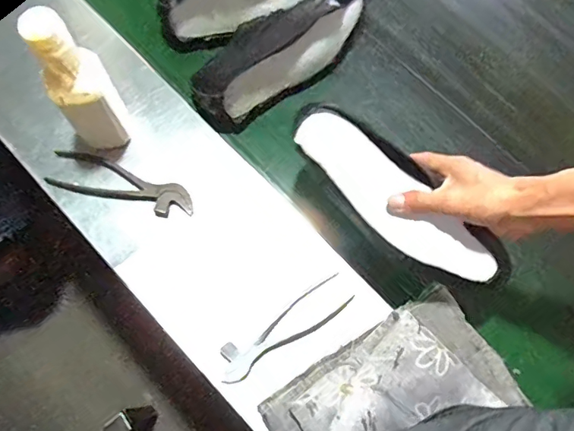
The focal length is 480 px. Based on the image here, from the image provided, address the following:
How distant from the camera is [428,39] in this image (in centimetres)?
78.4

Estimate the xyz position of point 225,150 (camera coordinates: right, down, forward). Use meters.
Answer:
(-0.083, -0.087, 0.656)

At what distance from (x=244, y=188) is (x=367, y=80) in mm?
272

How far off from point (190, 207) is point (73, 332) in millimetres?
785

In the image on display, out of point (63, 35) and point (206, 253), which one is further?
point (206, 253)

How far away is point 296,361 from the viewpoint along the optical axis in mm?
565

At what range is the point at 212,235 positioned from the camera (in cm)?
62.1

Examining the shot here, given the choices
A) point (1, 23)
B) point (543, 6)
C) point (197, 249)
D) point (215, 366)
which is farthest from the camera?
point (543, 6)

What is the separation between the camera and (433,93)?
0.744 metres

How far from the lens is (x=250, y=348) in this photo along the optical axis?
0.567 metres

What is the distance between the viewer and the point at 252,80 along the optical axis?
665mm

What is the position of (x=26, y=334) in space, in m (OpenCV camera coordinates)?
(-0.652, 0.300, 1.206)

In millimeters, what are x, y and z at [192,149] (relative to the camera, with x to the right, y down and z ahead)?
(-128, -89, 658)

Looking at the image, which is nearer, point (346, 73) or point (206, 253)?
point (206, 253)

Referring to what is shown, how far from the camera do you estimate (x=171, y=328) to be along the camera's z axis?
0.565m

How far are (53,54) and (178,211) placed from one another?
0.225 metres

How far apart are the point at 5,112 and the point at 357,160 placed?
0.497 metres

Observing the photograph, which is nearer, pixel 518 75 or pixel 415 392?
pixel 415 392

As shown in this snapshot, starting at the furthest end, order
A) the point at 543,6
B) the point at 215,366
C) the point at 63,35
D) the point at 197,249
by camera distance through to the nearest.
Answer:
1. the point at 543,6
2. the point at 197,249
3. the point at 215,366
4. the point at 63,35

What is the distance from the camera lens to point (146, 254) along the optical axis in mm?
604

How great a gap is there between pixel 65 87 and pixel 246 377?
0.383 metres

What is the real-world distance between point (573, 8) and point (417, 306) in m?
0.626

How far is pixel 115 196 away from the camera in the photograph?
0.638 meters
